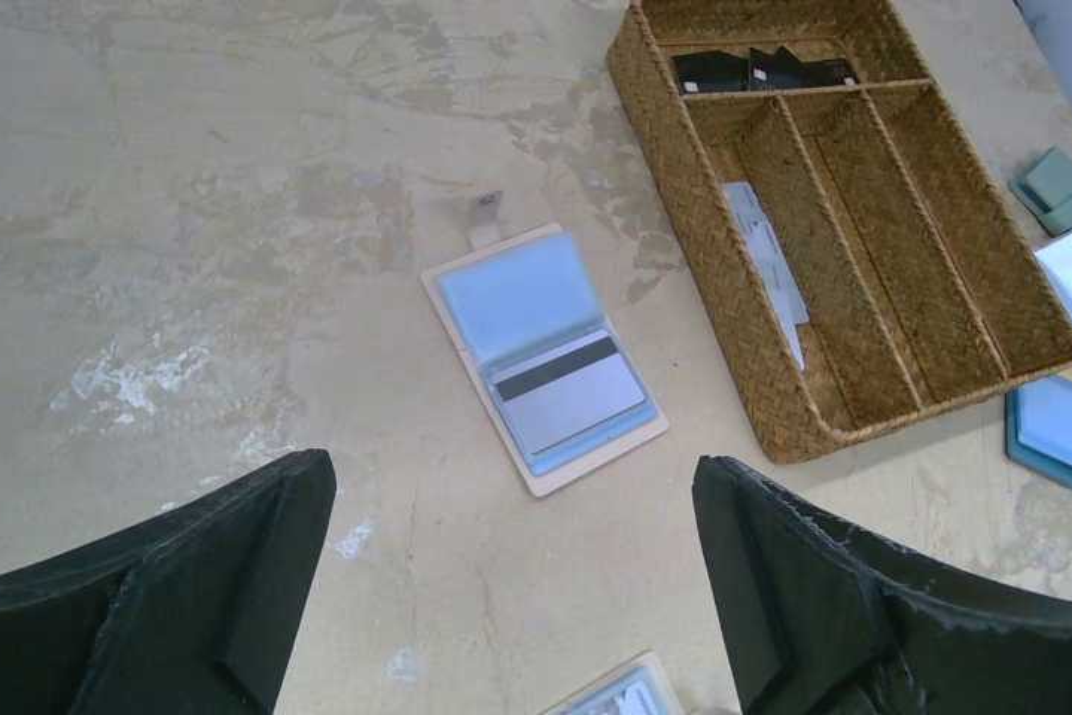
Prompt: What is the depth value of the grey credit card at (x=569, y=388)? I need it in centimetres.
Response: ~40.3 centimetres

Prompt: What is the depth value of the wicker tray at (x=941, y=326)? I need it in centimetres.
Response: ~47.1 centimetres

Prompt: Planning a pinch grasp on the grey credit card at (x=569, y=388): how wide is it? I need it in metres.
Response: ~0.054 metres

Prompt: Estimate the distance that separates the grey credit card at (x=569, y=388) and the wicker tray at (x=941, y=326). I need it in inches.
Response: ~11.4 inches

